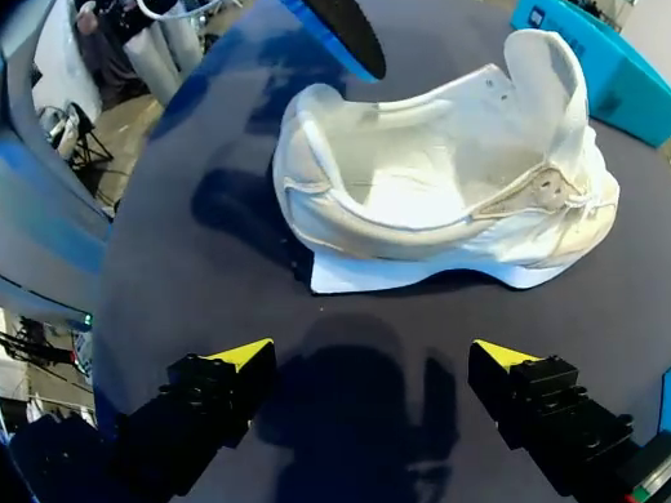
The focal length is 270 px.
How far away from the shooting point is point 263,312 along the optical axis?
0.187 meters

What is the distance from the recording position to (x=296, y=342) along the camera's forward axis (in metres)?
0.178

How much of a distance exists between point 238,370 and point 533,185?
12.9 centimetres

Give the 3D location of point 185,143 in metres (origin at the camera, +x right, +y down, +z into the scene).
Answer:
(-0.176, -0.119, 0.260)

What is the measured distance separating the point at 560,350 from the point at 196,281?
30.0cm

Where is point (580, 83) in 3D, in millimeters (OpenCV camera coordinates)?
(81, -59, 50)

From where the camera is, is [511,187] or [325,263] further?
[325,263]

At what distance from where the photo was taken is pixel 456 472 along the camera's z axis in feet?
0.430

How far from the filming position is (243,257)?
0.204 meters

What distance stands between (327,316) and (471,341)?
10.3 cm

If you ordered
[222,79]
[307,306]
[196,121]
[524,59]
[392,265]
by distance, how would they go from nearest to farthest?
[524,59] → [392,265] → [307,306] → [196,121] → [222,79]

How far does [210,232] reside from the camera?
0.703 ft

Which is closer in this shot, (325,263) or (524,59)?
(524,59)

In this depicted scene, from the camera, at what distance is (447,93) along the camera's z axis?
12.7 centimetres

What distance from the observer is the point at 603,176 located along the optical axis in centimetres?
11.2

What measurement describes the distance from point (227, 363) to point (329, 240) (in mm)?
72

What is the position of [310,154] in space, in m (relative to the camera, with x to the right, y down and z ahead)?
(-0.010, -0.034, 0.092)

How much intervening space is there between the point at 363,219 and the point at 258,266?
118 mm

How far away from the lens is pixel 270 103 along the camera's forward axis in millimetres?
268

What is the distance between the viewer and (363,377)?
0.544ft

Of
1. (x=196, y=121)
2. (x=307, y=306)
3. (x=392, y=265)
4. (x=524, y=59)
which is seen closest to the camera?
(x=524, y=59)

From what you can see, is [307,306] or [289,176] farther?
[307,306]

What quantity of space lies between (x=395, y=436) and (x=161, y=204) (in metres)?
0.285
